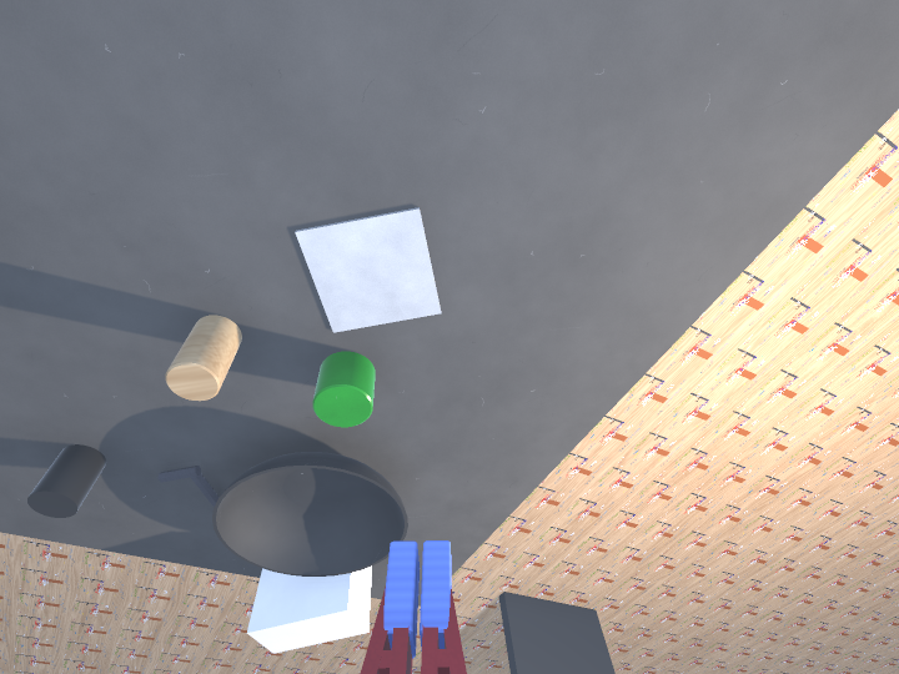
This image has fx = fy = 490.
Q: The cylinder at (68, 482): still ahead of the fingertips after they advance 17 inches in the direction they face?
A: Nope.
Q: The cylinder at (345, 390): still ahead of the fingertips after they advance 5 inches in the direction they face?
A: Yep.
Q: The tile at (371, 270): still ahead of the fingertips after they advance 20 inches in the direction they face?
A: Nope.
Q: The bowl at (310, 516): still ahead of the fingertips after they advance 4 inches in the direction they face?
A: Yep.
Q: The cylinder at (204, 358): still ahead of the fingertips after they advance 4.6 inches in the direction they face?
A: Yep.
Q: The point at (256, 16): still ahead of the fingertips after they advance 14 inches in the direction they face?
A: Nope.
